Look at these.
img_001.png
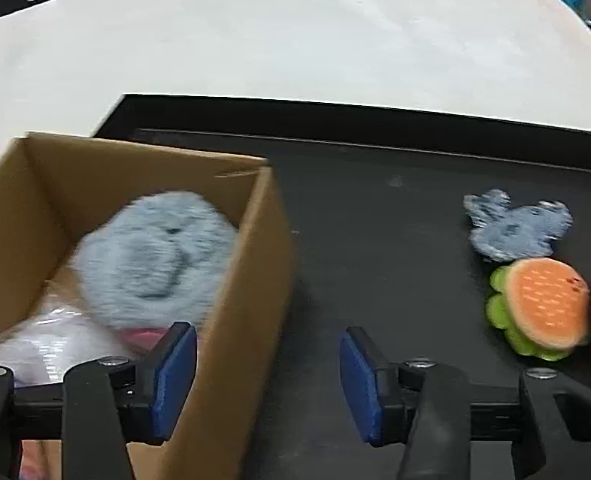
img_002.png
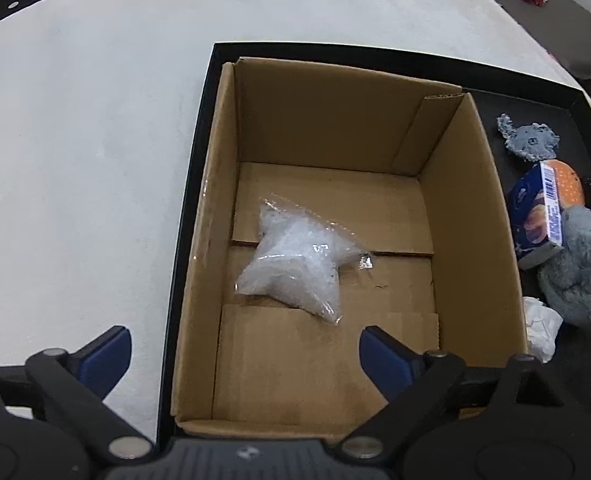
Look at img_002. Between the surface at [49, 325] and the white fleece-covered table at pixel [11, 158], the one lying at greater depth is the white fleece-covered table at pixel [11, 158].
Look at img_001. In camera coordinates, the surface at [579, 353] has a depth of 0.281 meters.
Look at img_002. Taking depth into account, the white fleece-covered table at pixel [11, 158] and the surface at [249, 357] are 0.290 meters apart.
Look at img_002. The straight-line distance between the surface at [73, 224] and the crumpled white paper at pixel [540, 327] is 0.350 meters.
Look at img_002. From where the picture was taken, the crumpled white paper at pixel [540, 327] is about 0.232 meters away.
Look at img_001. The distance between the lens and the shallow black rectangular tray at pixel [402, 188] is 0.366 meters.
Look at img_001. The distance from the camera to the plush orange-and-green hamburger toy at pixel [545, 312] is 0.270 meters.
